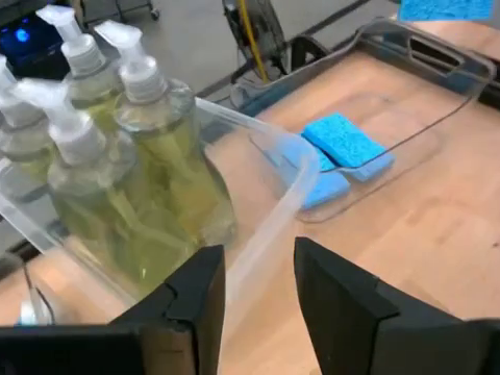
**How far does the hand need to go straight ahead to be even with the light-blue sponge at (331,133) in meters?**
0.340

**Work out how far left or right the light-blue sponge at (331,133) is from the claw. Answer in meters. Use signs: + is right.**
0.127

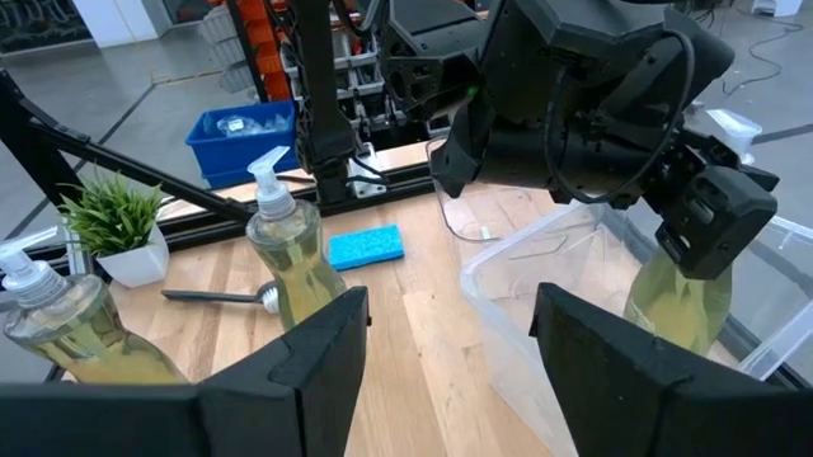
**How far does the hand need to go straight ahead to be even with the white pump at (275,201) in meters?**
0.214

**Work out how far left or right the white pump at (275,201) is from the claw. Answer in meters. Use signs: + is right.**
-0.116

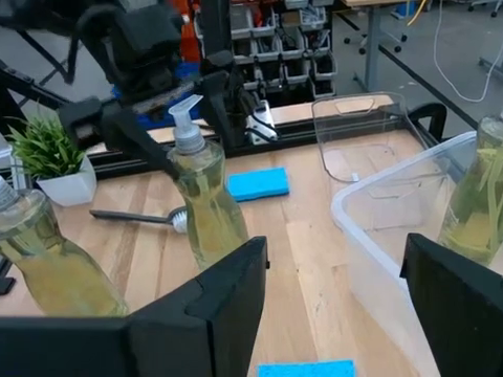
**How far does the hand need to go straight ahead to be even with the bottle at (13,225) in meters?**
0.166

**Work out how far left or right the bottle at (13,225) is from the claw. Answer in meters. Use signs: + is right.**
-0.263

